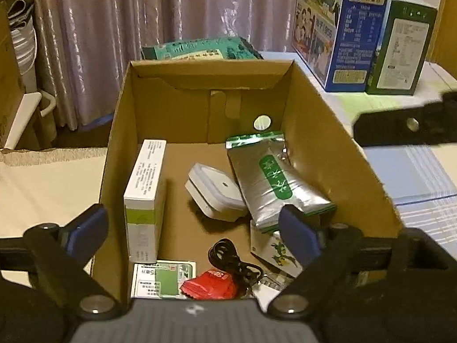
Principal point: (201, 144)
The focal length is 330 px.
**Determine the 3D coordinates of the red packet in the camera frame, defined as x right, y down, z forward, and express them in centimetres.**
1.4, 13.1, 25.3

